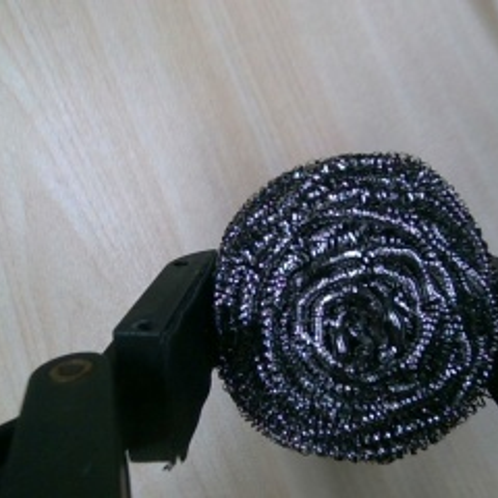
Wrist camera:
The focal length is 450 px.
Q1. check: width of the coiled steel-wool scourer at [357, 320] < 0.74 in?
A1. No.

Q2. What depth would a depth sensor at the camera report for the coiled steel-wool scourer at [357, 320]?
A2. From the viewpoint of this photo, the coiled steel-wool scourer at [357, 320] is 2.6 in away.

